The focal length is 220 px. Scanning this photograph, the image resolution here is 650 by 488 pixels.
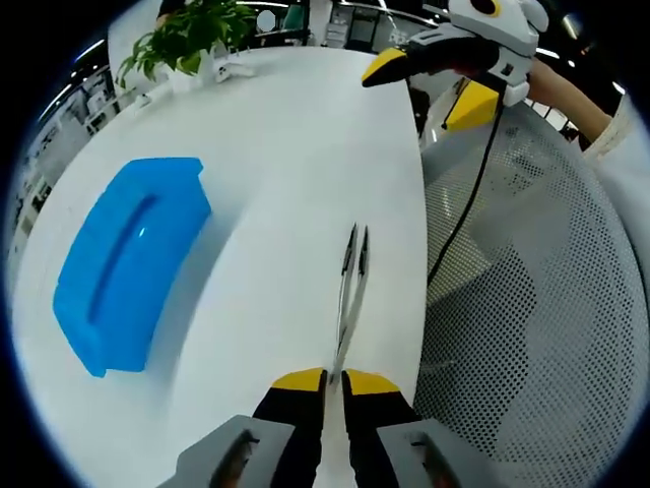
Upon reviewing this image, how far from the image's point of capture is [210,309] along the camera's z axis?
0.131 meters

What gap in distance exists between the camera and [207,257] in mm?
148

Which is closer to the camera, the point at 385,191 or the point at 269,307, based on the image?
the point at 269,307

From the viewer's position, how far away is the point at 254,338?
12.8cm

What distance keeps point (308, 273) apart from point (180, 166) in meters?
0.142

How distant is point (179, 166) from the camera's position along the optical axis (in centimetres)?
12.9

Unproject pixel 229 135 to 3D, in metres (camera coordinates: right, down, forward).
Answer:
(-0.146, -0.174, 0.226)

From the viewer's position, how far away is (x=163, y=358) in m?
0.107

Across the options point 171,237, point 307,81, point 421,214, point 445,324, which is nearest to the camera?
point 171,237

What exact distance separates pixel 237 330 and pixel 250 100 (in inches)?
15.59

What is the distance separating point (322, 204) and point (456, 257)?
0.138 m

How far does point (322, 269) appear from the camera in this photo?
15.6 cm

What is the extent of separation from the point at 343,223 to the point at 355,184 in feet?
0.171

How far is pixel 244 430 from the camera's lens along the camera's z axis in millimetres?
47

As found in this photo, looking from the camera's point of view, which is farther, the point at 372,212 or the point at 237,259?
the point at 372,212

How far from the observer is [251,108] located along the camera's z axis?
0.884 ft

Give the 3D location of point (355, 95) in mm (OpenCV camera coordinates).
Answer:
(39, -343, 335)
